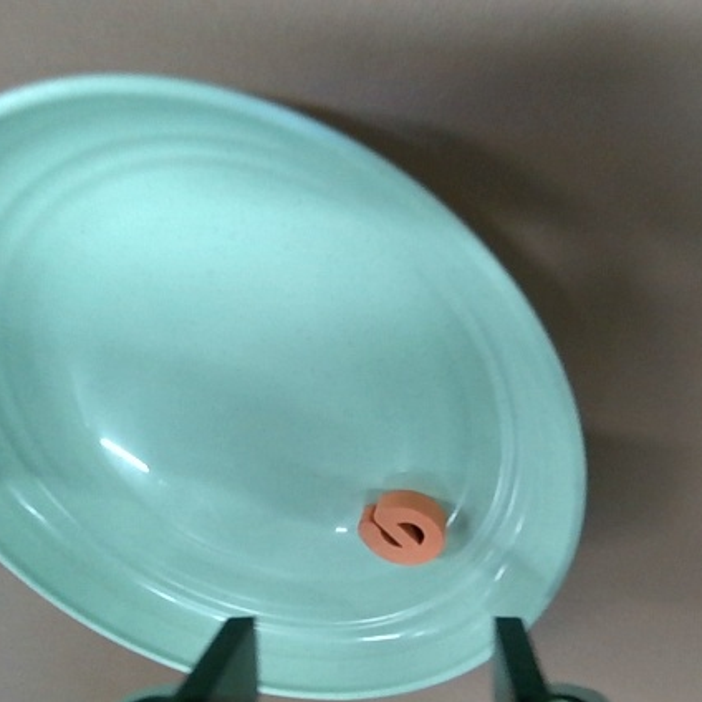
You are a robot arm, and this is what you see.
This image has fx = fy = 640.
With respect to the fingers, the green plate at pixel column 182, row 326 is located on the left.
In the gripper's forward direction, the gap from the tips to the green plate measures 2.6 centimeters.
From the wrist cam's viewpoint, getting the tool on the green plate means going up.
